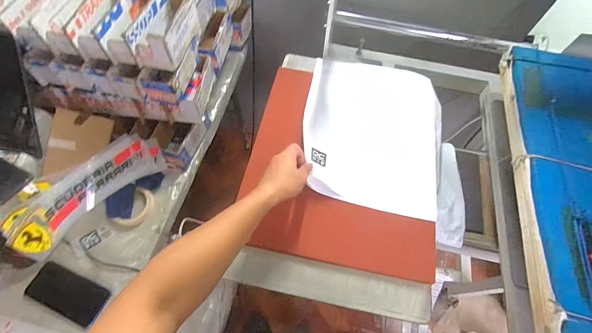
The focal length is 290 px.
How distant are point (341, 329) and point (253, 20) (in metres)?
1.340

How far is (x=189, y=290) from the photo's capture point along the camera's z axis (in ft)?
1.174

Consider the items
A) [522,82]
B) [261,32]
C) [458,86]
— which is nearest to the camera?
[522,82]

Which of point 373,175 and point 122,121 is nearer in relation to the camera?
point 373,175

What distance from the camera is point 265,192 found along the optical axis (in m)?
0.468

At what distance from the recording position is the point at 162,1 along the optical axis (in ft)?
2.014

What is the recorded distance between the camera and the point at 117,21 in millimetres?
590

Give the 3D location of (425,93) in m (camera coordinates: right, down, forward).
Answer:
(0.346, -0.194, 0.764)

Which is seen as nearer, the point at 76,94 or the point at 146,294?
the point at 146,294

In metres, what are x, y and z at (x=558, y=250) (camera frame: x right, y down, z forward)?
(0.410, 0.131, 0.442)

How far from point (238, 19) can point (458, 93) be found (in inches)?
36.06

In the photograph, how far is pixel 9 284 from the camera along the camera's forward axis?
64.9 centimetres

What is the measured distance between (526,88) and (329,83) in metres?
0.437

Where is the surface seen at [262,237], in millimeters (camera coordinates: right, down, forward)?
(-67, 144, 580)

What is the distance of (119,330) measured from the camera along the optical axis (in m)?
0.276

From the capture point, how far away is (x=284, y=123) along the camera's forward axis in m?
0.671

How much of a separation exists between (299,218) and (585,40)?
2.478 ft

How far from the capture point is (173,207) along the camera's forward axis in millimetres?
742

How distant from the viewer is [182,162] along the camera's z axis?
29.85 inches

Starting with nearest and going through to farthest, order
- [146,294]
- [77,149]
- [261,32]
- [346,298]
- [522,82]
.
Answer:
[146,294] < [346,298] < [522,82] < [77,149] < [261,32]

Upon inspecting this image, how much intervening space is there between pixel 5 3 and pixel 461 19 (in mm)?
1111

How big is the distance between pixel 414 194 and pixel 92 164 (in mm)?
759

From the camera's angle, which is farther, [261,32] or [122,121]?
[261,32]
